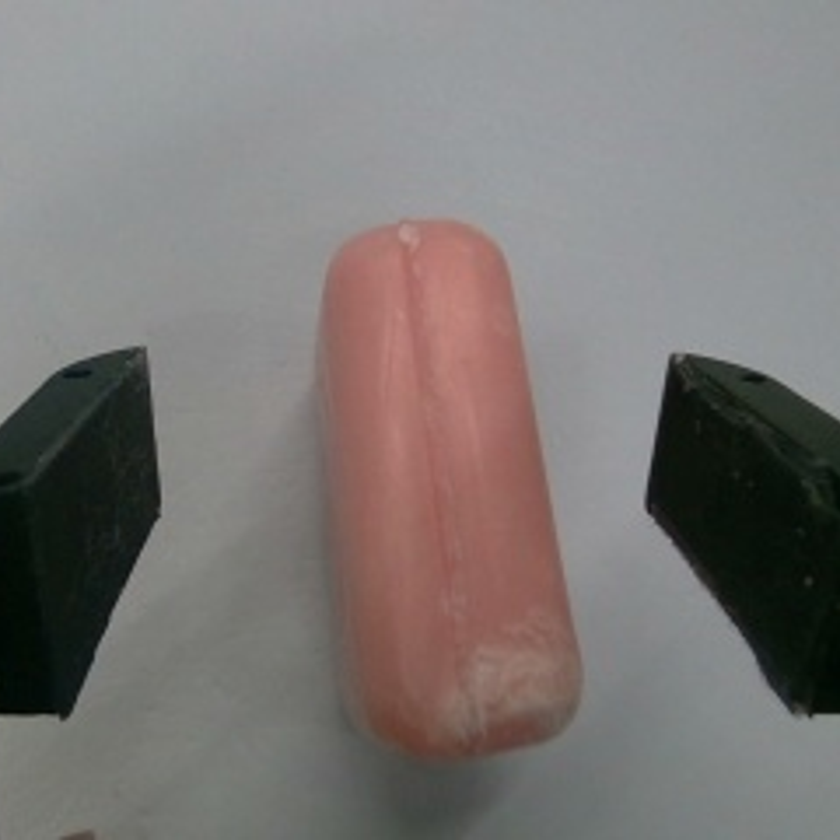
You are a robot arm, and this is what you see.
Need depth of the pink sausage from the camera. I need it in centimetres. -> about 9.4 cm
how wide would u say the pink sausage is
I need it in centimetres. -> about 3.0 cm
Tell me how long the pink sausage is, end to end. I need it in centimetres. -> about 7.5 cm
